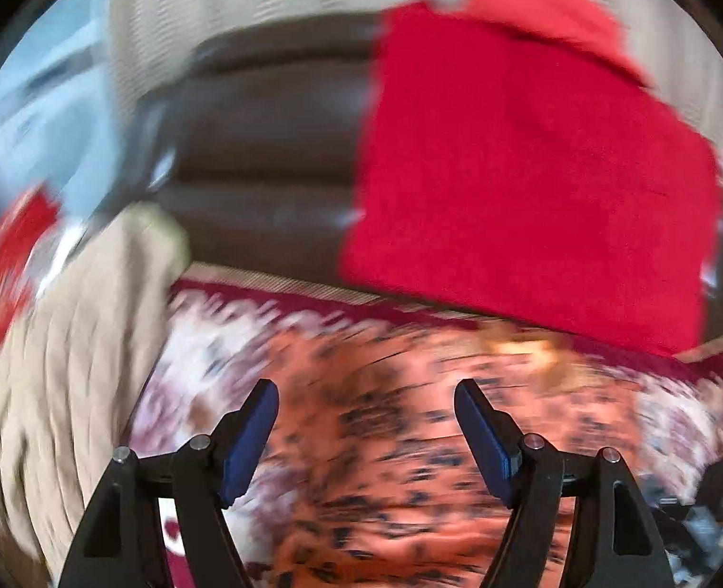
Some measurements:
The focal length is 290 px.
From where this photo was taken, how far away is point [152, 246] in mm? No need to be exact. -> 395 millimetres from the camera.
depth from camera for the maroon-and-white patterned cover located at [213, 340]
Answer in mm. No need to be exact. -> 355 millimetres or so.
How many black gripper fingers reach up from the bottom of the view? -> Two black gripper fingers reach up from the bottom.
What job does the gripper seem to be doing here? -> Handling or tidying a patterned orange cloth
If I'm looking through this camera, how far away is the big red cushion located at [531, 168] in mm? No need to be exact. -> 382 millimetres from the camera.
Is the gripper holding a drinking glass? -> No, it isn't holding a glass.
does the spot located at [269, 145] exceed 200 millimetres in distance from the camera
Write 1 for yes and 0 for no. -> 1
